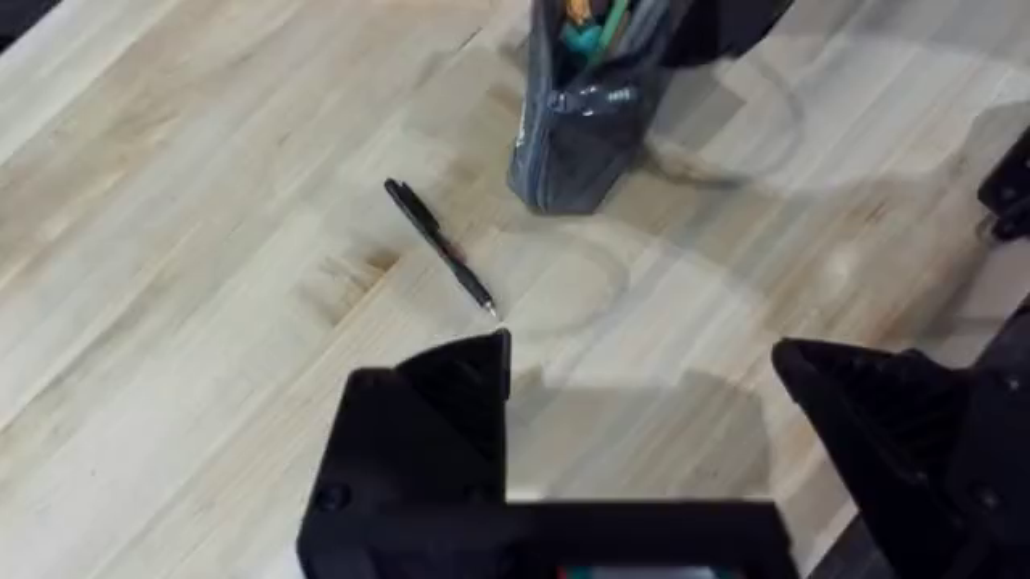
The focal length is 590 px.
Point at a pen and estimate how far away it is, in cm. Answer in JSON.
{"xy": [438, 243], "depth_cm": 44.7}
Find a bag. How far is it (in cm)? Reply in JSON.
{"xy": [588, 119], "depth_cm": 38.2}
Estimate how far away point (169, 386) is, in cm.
44.3
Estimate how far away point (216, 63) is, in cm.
49.3
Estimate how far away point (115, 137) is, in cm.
48.7
